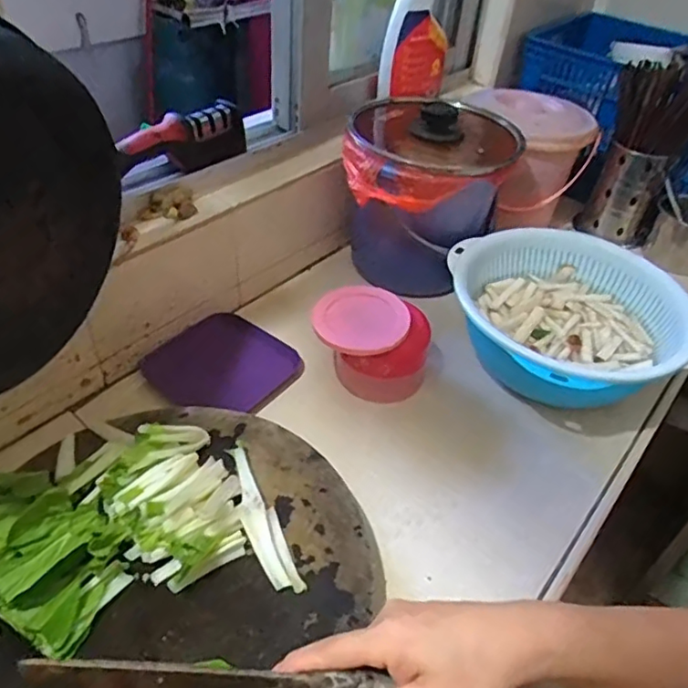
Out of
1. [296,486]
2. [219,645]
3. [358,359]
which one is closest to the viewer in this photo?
[219,645]

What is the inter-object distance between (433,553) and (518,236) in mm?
418

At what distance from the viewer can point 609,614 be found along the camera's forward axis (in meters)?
0.373

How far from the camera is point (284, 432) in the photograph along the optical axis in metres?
0.576

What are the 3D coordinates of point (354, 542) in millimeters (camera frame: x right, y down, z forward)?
(9, 168, 502)

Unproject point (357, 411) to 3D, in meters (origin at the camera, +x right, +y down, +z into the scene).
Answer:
(0.015, 0.078, 0.676)

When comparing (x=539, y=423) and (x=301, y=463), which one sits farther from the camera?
(x=539, y=423)

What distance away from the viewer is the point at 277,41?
747mm

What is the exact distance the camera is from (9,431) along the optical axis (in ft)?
1.960

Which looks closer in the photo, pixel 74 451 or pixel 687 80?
pixel 74 451

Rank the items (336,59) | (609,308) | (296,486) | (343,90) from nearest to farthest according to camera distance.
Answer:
1. (296,486)
2. (609,308)
3. (343,90)
4. (336,59)

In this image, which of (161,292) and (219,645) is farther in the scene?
(161,292)

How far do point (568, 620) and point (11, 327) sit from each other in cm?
41.3

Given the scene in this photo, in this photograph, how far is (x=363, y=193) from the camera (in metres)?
0.687

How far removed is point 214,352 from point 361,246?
0.263 metres

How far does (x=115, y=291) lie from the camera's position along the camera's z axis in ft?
2.042

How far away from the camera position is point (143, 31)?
246.0cm

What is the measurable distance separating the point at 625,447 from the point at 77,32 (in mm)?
2553

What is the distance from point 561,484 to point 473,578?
0.504 ft

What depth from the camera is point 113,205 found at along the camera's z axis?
479mm

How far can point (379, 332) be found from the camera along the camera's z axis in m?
0.649

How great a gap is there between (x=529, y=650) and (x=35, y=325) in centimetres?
39.5

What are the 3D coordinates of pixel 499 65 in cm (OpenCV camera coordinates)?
(27.6, -49.4, 103.7)
